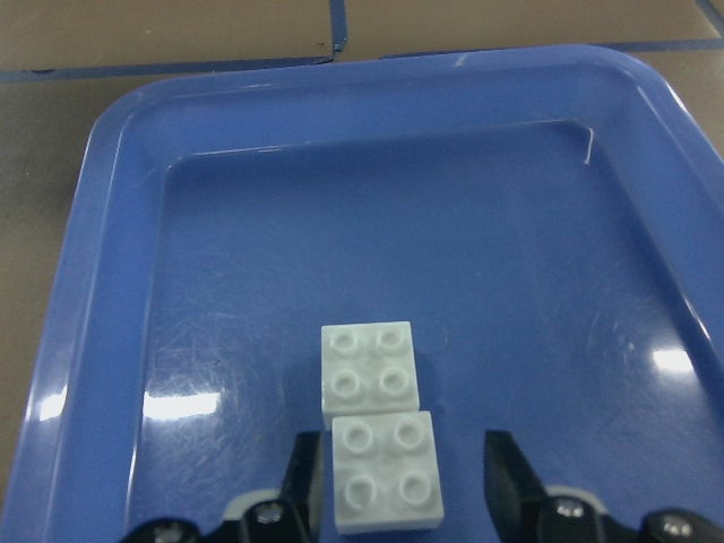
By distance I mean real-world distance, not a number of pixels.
the spot at x=511, y=203 to the spot at x=188, y=109 dist ... 16cm.
the spot at x=336, y=363/the spot at x=240, y=186 farther from lens ... The spot at x=240, y=186.
the spot at x=511, y=115 depth (from camera) ... 27cm.
the spot at x=511, y=203 compared to the spot at x=111, y=473, nearer ... The spot at x=111, y=473.
range to the spot at x=506, y=141 ... 27cm.
